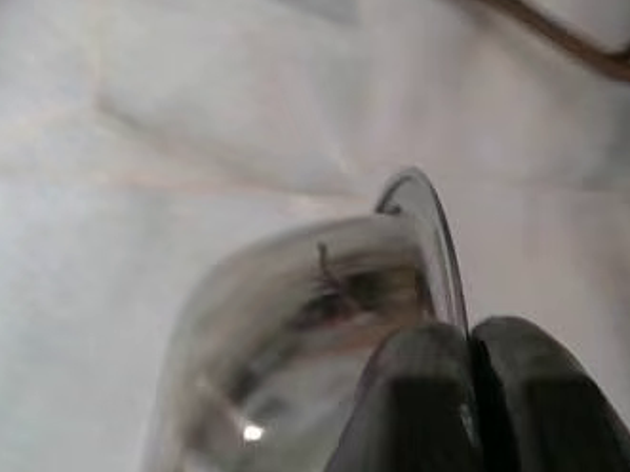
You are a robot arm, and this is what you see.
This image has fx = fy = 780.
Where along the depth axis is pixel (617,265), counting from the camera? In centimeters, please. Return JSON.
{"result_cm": 81.6}

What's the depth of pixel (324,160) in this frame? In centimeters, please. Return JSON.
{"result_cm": 76.6}

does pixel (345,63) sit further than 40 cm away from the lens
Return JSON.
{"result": true}

